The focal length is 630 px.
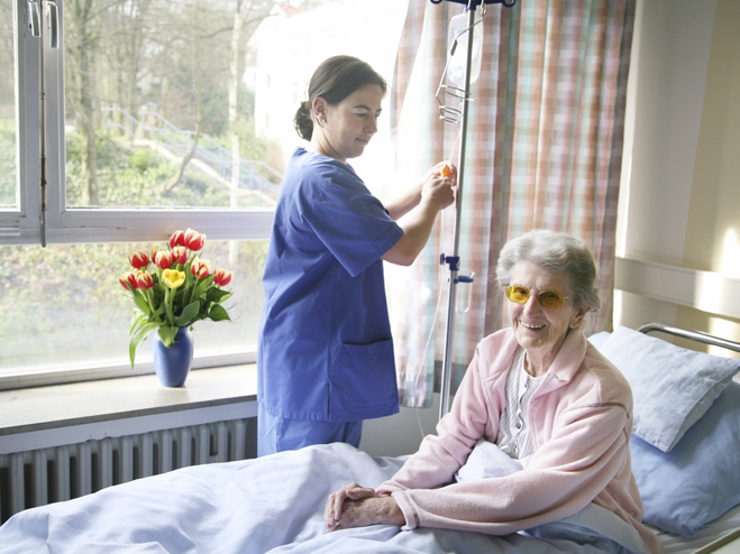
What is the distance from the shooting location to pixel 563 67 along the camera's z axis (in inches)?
97.4

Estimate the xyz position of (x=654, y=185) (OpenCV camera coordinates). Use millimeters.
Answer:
(1159, -374, 2568)

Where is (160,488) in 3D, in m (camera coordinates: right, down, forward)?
(-0.48, 0.49, 1.44)

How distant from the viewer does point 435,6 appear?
221cm

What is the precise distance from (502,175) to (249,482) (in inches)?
59.4

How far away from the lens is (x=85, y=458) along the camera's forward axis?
2.00 metres

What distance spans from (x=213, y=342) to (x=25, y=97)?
111 cm

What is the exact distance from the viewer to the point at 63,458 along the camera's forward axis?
1.97 metres

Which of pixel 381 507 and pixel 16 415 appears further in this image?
pixel 16 415

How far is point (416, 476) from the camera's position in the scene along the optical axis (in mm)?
1565

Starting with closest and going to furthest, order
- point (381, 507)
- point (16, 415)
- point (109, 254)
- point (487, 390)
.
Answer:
point (381, 507)
point (487, 390)
point (16, 415)
point (109, 254)

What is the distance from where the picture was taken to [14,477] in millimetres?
1908

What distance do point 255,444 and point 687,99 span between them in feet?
6.90

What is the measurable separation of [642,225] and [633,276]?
22 centimetres

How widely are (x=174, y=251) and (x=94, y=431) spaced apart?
0.63 metres

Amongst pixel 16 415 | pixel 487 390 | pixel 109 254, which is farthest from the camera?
pixel 109 254

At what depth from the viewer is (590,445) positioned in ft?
4.31

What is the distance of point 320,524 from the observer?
4.63ft

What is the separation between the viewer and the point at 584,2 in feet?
8.02

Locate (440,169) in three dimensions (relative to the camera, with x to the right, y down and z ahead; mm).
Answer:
(206, -313, 1832)

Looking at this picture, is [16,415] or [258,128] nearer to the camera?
[16,415]

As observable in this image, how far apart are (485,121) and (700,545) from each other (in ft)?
5.00

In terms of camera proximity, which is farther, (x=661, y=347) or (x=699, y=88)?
(x=699, y=88)
